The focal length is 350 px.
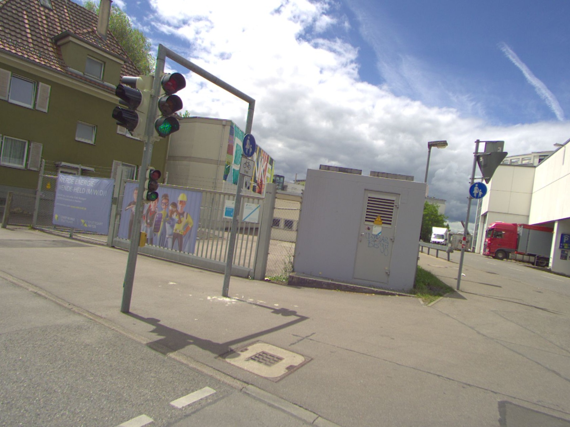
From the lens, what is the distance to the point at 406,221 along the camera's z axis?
8.53 m

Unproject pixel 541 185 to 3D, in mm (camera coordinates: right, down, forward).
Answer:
(28316, -2993, 37631)

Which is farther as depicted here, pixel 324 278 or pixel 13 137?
pixel 13 137

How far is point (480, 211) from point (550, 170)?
811 inches

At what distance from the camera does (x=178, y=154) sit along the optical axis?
1468 inches

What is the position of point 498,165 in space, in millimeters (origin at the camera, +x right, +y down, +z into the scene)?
(5070, -1082, 8153)

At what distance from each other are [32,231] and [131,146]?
9.84 meters

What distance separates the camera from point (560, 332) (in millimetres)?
5823

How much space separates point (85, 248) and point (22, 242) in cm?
155

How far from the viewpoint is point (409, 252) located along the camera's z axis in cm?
851

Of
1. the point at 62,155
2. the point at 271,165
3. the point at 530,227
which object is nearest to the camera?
the point at 62,155

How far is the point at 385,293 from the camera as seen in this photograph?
7.91m

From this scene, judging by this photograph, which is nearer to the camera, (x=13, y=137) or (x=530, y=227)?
(x=13, y=137)

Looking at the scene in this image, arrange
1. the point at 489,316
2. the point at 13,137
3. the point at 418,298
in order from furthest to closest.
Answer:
the point at 13,137, the point at 418,298, the point at 489,316

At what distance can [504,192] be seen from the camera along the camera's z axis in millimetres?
42449

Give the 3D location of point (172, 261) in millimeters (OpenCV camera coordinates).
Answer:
(-3172, 1294, 10035)

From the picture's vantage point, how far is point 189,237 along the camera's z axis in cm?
976

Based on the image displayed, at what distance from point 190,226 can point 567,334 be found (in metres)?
8.57

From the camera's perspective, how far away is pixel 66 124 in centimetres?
1831

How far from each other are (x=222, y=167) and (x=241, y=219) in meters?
27.4

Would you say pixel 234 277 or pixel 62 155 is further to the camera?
pixel 62 155

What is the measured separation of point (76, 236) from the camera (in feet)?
38.3

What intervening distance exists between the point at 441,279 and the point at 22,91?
2336 centimetres
